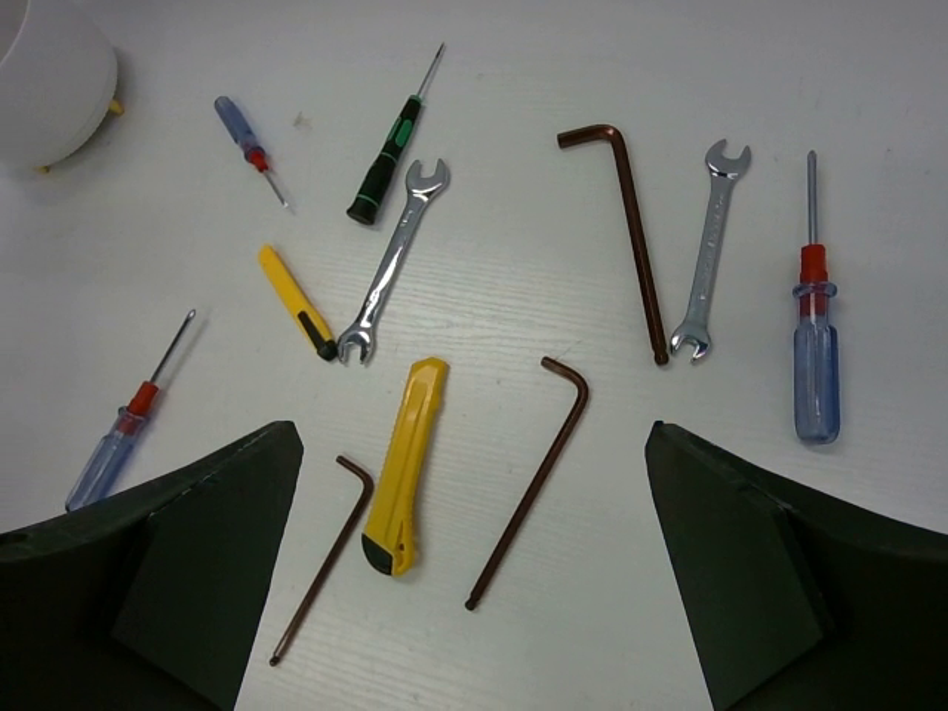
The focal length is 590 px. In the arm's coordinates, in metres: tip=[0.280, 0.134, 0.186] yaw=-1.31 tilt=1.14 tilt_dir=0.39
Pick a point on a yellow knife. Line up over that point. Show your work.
Yellow knife: at (406, 467)
Where the gripper would land: (566, 476)
Error right in the picture ≈ -0.090 m
Error up in the picture ≈ 0.007 m
Picture right, in the arm's axes = (cos(yaw), sin(yaw)) = (cos(-1.31), sin(-1.31)) = (0.258, -0.966)
Picture up, in the arm's axes = (-sin(yaw), cos(yaw)) = (0.966, 0.258)
Move = error right × picture right + error up × picture up = -0.090 × (0.258, -0.966) + 0.007 × (0.966, 0.258) = (-0.016, 0.089) m
New position = tip + move = (0.280, 0.134) + (-0.016, 0.089) = (0.264, 0.223) m
Distance to move = √((-0.016)² + 0.089²) = 0.090 m
Already lined up (within 0.02 m)? 0.090 ≥ 0.02, so no
